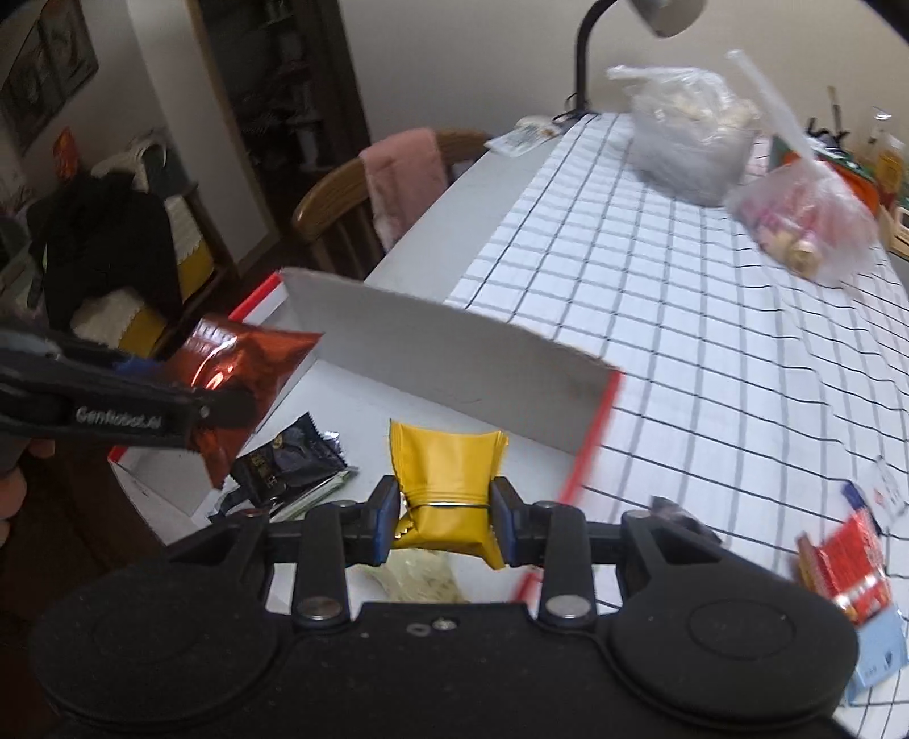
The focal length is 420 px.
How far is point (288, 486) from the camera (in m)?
0.27
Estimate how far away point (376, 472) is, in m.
0.32
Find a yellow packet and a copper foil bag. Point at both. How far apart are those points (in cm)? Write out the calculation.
Yellow packet: at (443, 473), depth ≈ 13.3 cm
Copper foil bag: at (225, 352), depth ≈ 18.5 cm
Gap across the image ≈ 11.4 cm
Depth gap = 18.5 - 13.3 = 5.2 cm
Distance = √(gap across the image² + depth gap²) = √(11.4² + 5.2²) = 12.5 cm
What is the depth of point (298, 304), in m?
0.34
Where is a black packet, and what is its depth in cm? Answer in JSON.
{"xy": [298, 460], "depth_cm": 27.7}
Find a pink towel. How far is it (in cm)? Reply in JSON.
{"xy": [405, 170], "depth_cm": 70.5}
